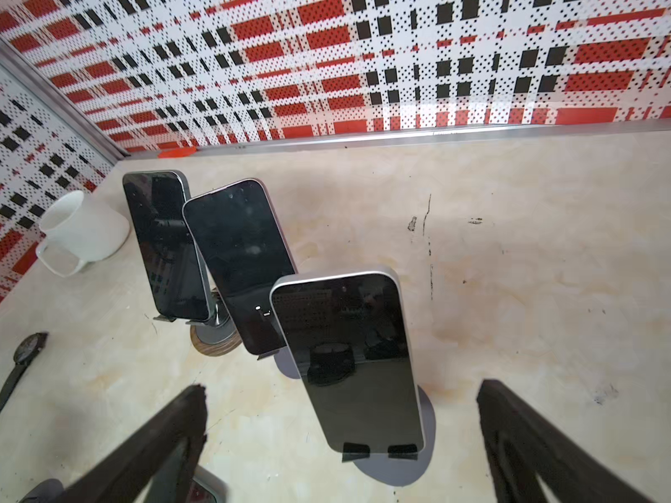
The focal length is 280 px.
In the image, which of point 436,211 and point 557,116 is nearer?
point 436,211

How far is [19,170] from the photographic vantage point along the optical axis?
0.600m

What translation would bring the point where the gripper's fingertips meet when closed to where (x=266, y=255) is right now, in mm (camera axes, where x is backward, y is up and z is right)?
(-149, 46, -61)

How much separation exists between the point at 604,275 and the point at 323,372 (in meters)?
0.298

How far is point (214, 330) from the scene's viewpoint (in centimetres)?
36.3

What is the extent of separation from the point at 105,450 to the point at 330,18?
1.942ft

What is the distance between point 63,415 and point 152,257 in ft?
0.850

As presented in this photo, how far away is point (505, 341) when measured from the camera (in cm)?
27.2

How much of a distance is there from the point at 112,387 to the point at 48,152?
0.577 meters

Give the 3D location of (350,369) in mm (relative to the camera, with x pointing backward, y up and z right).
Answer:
(-172, -67, 9)

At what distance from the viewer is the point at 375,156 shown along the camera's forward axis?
18.03 inches

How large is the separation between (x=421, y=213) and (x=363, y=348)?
256 mm

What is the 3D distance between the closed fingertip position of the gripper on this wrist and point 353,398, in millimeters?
97

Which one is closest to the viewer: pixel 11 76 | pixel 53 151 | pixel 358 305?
pixel 358 305

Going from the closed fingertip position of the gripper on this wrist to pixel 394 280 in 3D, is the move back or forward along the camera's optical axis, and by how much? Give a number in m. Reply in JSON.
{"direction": "forward", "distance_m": 0.044}

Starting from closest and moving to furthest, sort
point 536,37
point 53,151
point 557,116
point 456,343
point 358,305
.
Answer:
1. point 358,305
2. point 456,343
3. point 536,37
4. point 557,116
5. point 53,151

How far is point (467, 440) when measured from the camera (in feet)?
0.798

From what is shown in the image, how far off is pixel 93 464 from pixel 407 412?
0.376 metres

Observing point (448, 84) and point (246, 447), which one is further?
point (448, 84)

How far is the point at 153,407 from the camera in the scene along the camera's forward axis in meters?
0.344

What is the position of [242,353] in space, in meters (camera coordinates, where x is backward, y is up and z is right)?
(-0.347, -0.116, -0.113)

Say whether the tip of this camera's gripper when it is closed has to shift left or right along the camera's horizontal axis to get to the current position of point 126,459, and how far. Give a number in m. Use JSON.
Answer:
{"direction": "left", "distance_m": 0.050}

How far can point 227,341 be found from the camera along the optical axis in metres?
0.352

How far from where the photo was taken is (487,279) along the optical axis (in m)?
0.308

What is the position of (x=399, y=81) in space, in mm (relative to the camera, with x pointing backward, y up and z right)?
(-454, 258, 104)

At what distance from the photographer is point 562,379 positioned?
245 mm

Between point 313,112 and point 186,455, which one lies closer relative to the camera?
point 186,455
